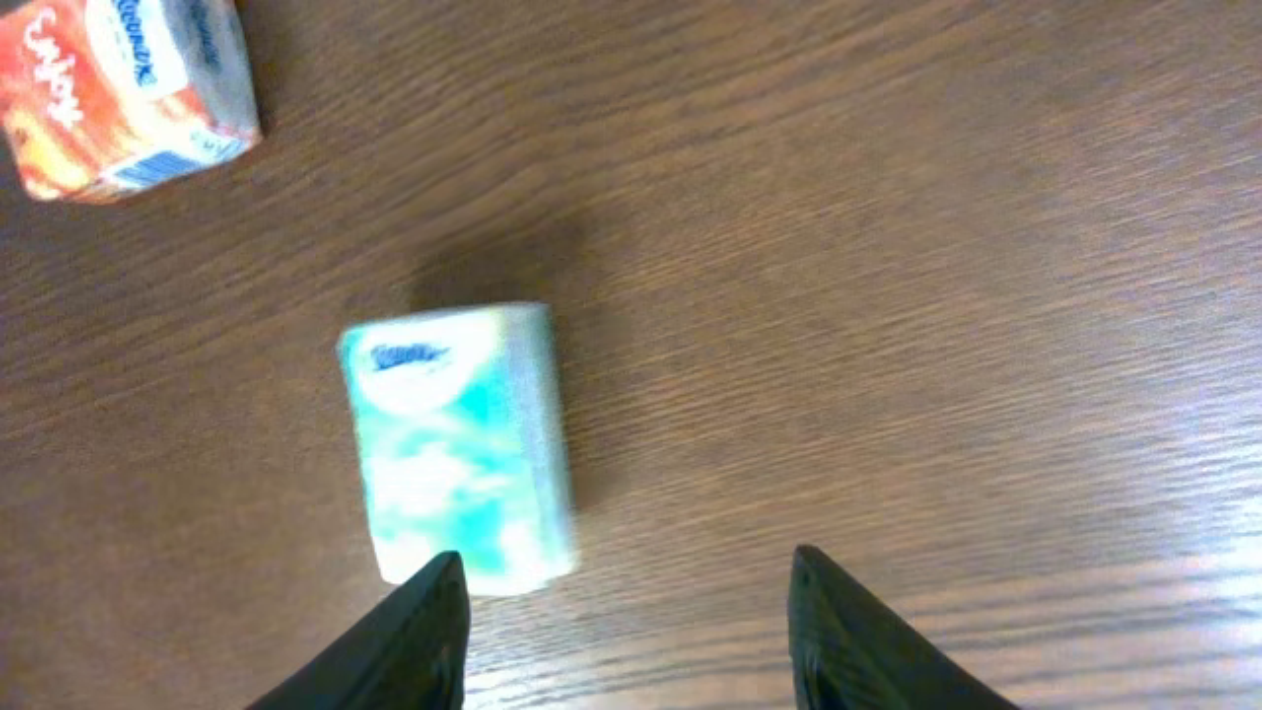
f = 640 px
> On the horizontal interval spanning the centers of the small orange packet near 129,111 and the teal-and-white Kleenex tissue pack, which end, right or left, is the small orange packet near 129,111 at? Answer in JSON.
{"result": "left"}
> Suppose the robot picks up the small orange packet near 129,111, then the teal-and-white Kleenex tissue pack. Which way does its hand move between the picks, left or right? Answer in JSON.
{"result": "right"}
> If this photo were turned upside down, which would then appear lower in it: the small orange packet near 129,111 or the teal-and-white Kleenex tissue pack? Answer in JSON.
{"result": "the small orange packet"}
